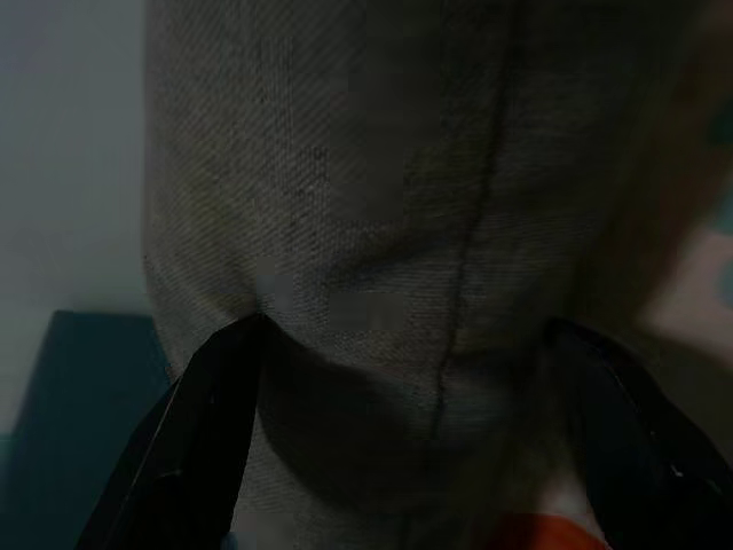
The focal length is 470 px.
Operator: what depth is the grey fabric seen at (378, 206) at
Report lengths in cm.
Robot: Depth: 6.9 cm.
Operator: Pick the farther one: point (186, 445) or point (222, 322).
Robot: Point (222, 322) sits farther back.
Operator: Say whether point (682, 334) sits closer to the lens than point (257, 53) does. True or false?
Robot: False.
Operator: Checking: how far is point (525, 146) from my camera right now, in cm?
Robot: Roughly 6.6 cm.
Operator: does the camera sit more than 4 cm from point (211, 55)
True or false?
Robot: True.
Operator: Tell me the distance from the viewpoint to point (451, 253). Report lengths in cm.
Robot: 7.5 cm or so.
Operator: If you measured straight from point (222, 322) to the grey fabric seen at (378, 206) with a ruler, what would you get, in cm?
Robot: ~5.3 cm
Operator: Estimate the real-world distance between point (525, 146) and point (257, 53). Report lengths in cm.
Robot: Around 3.9 cm, point to point.
